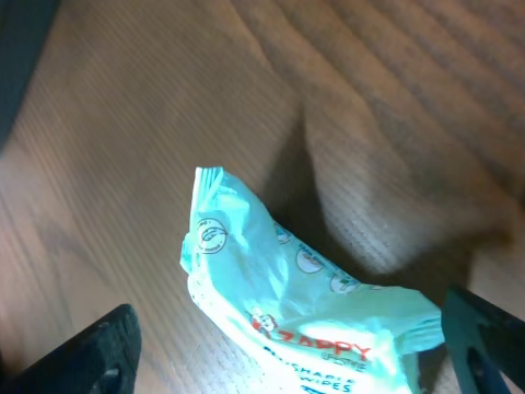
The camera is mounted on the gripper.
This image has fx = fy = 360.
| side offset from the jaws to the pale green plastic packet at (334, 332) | Right by 1.8 centimeters. |
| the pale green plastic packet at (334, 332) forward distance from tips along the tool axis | 1.6 centimeters. |
